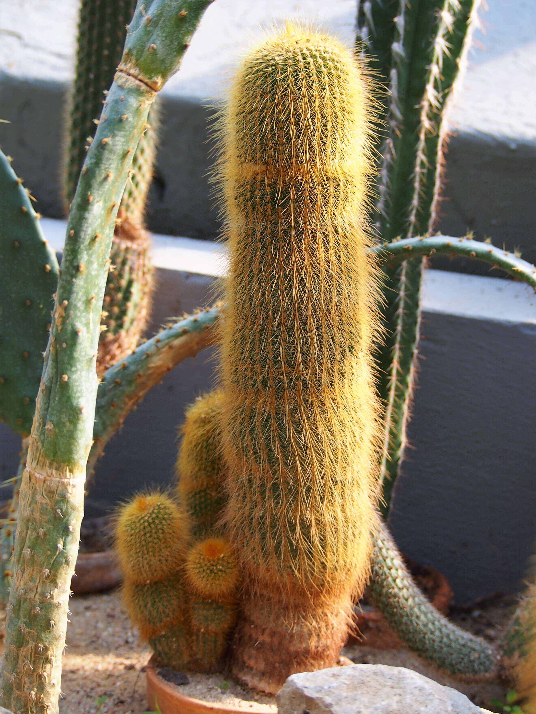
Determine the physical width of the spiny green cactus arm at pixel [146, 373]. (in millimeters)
Roughly 28 millimeters.
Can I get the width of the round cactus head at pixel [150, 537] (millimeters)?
Roughly 44 millimeters.
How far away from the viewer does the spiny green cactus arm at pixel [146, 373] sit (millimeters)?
Roughly 693 millimeters.
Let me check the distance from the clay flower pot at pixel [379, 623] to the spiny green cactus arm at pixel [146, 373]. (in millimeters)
Roughly 275 millimeters.
